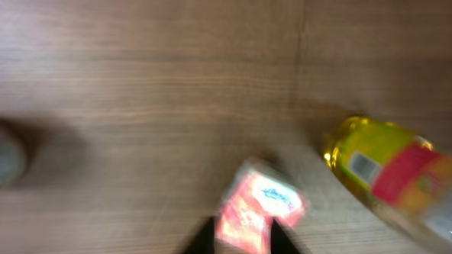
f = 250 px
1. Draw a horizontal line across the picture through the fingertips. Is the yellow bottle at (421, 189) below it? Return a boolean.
False.
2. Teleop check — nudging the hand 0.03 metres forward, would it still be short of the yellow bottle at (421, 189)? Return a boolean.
True
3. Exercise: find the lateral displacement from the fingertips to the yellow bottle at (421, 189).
Should be 101 millimetres right.
